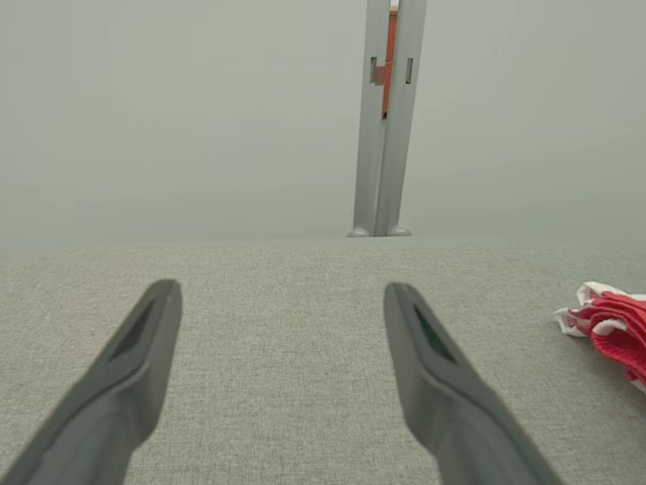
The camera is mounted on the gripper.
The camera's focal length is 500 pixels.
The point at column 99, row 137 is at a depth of 710 millimetres.
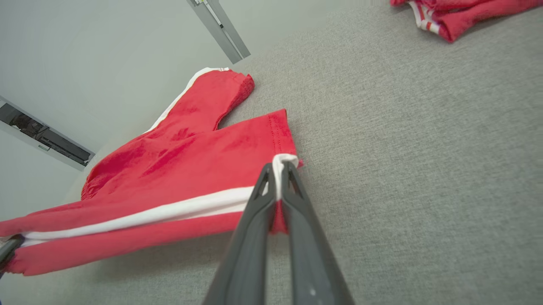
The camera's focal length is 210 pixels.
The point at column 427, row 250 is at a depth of 114 millimetres.
